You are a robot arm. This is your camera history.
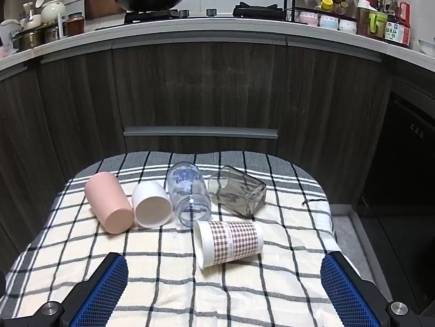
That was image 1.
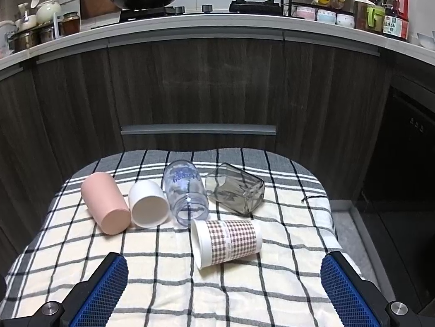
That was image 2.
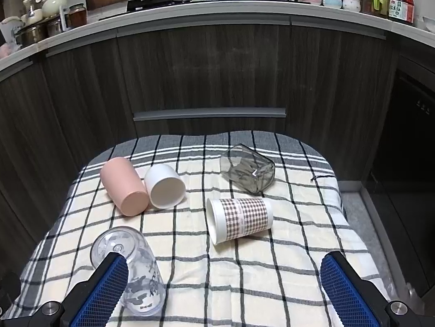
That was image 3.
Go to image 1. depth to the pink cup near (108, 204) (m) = 0.399
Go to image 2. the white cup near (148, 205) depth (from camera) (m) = 0.407
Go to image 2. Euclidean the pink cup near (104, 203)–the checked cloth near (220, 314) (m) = 0.255
